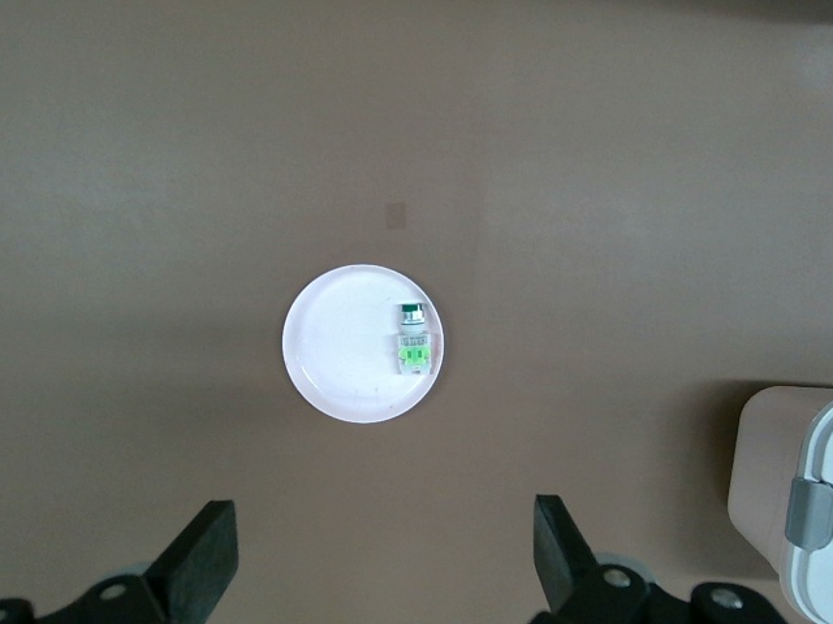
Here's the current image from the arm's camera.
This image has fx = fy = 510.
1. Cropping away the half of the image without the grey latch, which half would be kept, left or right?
Right
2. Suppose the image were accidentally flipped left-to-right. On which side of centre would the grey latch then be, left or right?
Left
